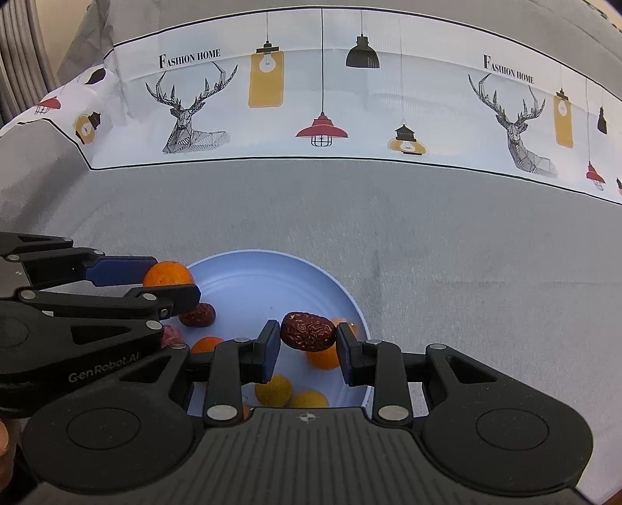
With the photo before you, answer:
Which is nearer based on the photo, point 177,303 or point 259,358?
point 259,358

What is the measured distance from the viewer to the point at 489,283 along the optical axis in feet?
0.853

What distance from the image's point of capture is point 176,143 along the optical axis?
44.8 cm

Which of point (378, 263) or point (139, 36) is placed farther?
point (139, 36)

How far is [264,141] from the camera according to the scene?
0.436 meters

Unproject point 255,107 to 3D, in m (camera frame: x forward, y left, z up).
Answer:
(0.450, 0.089, 0.264)

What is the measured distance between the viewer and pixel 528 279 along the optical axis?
0.848 feet

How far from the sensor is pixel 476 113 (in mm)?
413

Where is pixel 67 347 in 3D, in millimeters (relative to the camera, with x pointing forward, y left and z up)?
(67, 76, -28)

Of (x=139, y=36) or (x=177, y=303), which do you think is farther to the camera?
(x=139, y=36)

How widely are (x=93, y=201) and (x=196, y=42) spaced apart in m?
0.345

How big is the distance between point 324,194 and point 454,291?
0.191m

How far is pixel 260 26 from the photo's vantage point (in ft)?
1.289

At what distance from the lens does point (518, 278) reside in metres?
0.260

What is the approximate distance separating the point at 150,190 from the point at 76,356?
37.5cm

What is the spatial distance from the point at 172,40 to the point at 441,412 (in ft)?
2.102

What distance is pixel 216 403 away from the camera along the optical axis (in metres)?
0.061
